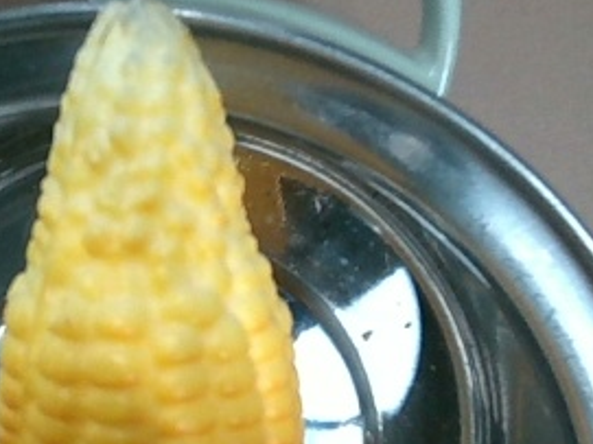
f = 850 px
depth of the corn at (x=149, y=438) ... 10 cm
the corn at (x=149, y=438) to pixel (x=189, y=136) dist ... 4 cm
pixel (x=224, y=337) range from camera ... 10 cm
